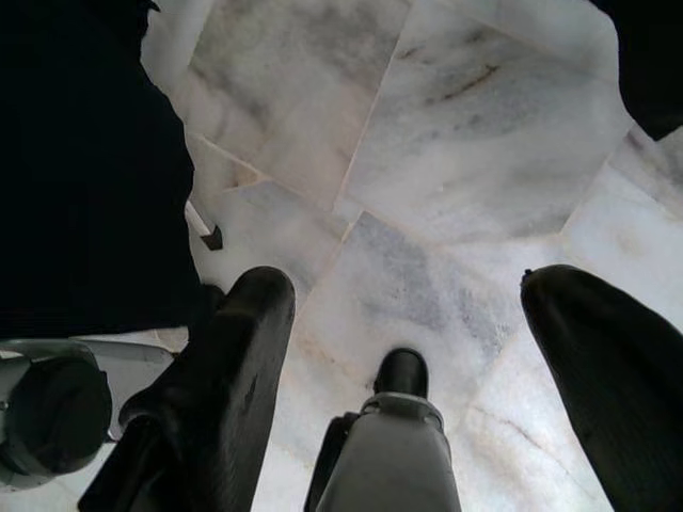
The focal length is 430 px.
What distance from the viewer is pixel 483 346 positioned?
600 mm

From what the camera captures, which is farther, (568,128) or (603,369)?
(568,128)

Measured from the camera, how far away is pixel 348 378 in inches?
24.67

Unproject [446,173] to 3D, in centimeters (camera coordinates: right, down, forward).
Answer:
(15.2, -11.8, 62.0)

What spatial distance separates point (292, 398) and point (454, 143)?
1.453 ft

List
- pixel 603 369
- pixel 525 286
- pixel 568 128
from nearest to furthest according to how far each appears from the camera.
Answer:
pixel 603 369 → pixel 525 286 → pixel 568 128

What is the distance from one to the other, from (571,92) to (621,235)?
0.210 m

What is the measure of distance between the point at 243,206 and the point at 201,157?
10.9 centimetres

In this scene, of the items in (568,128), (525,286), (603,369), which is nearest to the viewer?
(603,369)

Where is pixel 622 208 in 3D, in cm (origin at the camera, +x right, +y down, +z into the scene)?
(38.3, -6.4, 58.2)

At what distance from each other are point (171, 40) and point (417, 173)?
0.464m

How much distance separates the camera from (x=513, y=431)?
590 millimetres

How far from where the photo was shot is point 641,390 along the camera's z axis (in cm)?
6.6

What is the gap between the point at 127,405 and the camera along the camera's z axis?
82mm

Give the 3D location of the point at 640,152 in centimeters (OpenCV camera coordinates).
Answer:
(40.8, -14.1, 58.2)

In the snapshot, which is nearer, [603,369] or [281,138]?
[603,369]

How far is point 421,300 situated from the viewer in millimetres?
616

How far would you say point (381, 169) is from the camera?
635mm

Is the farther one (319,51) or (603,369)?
(319,51)

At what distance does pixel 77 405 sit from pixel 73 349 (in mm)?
51

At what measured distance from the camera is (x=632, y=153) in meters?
0.583

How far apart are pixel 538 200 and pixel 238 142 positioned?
1.492ft

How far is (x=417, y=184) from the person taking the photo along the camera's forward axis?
2.052 feet
